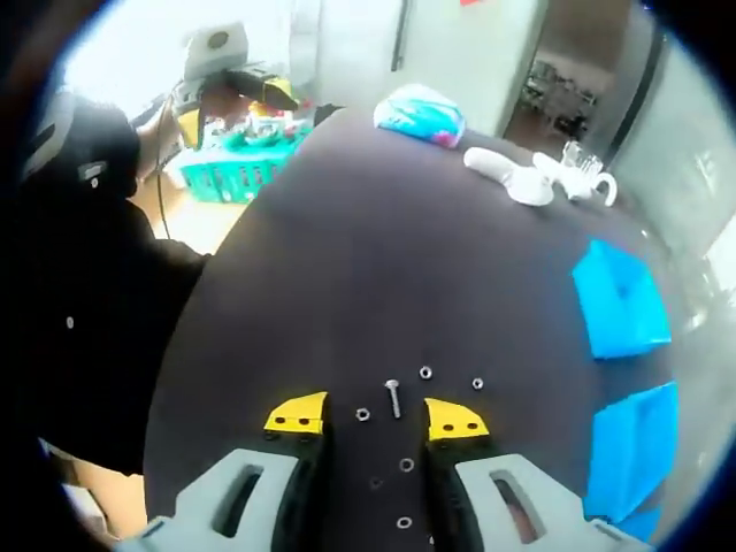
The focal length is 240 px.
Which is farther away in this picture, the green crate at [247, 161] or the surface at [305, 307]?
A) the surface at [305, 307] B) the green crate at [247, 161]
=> B)
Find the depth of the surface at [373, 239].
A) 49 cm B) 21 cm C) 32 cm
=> B)
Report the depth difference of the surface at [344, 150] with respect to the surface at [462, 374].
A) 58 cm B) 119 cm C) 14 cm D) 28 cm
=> C)
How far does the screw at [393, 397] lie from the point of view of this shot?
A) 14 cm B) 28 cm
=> A)
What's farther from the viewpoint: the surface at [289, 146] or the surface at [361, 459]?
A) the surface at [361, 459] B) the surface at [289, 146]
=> B)
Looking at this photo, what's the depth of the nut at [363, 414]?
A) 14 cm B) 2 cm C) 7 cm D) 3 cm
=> A)
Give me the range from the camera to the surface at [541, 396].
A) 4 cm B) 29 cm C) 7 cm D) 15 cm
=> D)
